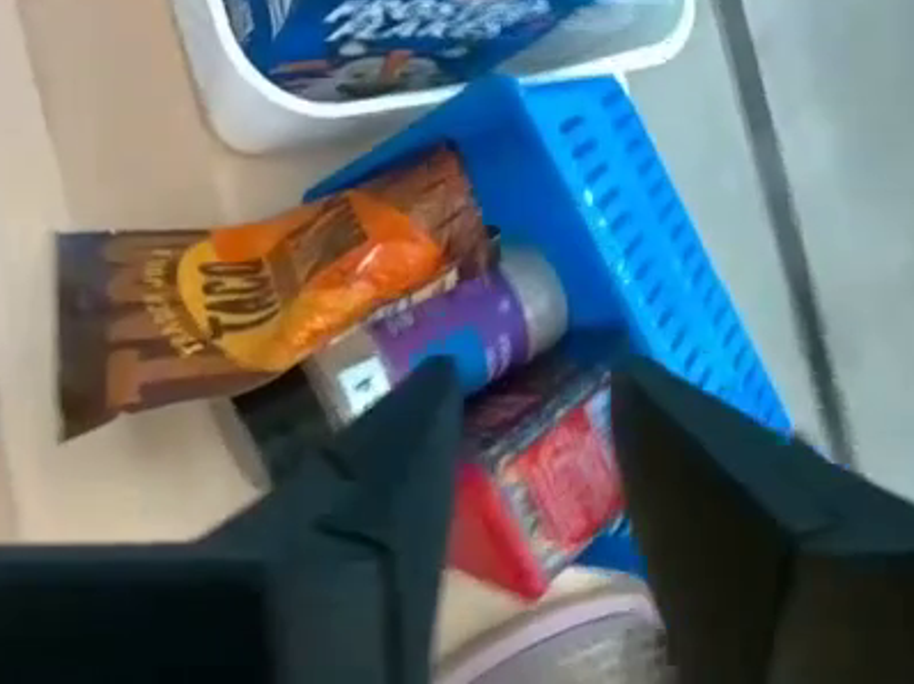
Operator: If the gripper were to line up with the blue bin located at (632, 228), would it shift left or right?
A. left
B. right
Robot: B
Operator: Along the gripper's forward direction, how far do the fingertips have left to the blue bin located at (632, 228)?
A. 9.3cm
B. 4.4cm
Robot: A
